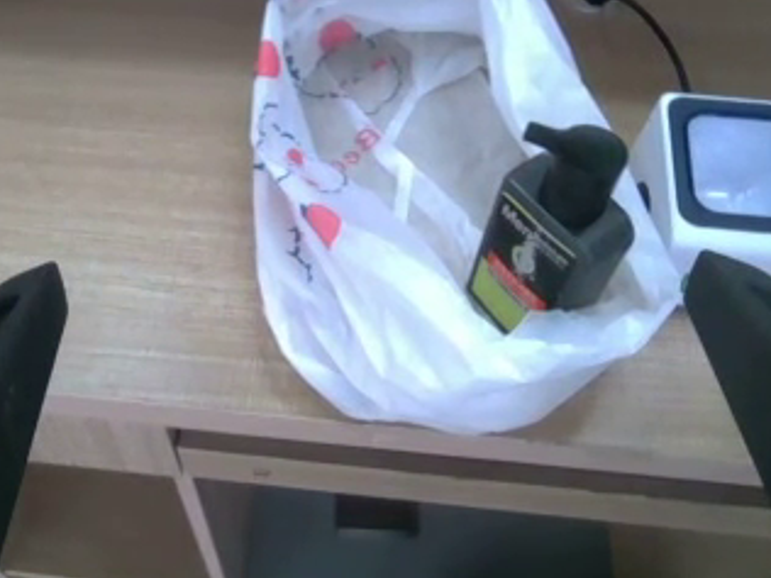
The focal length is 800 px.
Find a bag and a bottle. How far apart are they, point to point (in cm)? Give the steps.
Bag: at (413, 64), depth: about 55.4 cm
Bottle: at (559, 230), depth: about 36.9 cm
Difference across the image: about 14.2 cm
Depth difference = 55.4 - 36.9 = 18.5 cm
Total distance = sqrt(difference across the image^2 + depth difference^2) = sqrt(14.2^2 + 18.5^2) = 23.3 cm
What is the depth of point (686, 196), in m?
0.434
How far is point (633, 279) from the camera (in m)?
0.401
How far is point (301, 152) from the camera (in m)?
0.456
